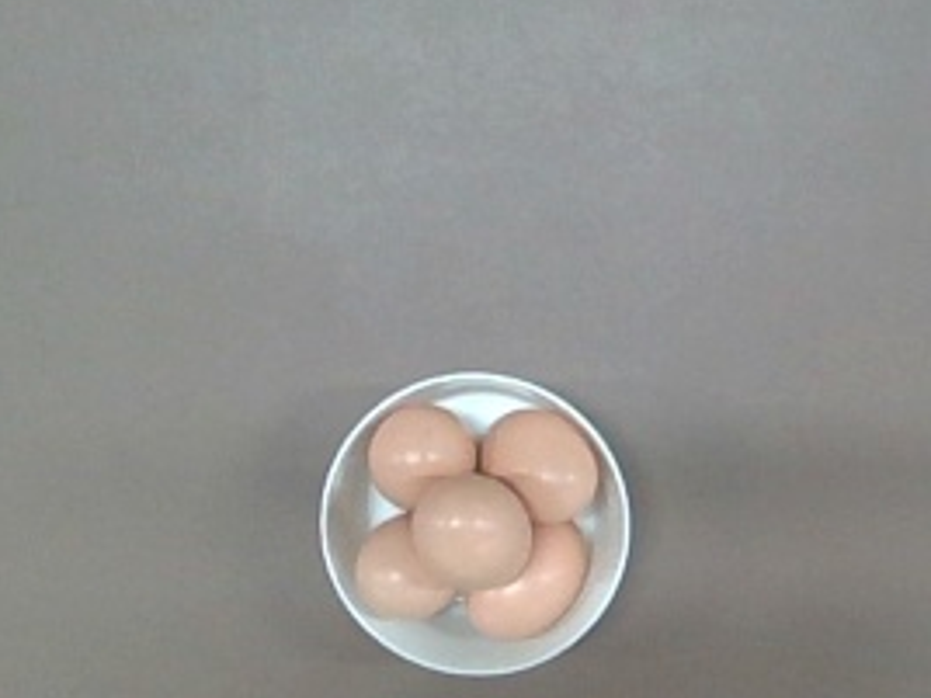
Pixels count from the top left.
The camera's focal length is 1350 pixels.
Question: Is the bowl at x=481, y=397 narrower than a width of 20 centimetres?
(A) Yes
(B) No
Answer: (A) Yes

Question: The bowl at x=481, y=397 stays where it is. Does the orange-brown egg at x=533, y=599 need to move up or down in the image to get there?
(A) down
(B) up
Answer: (B) up

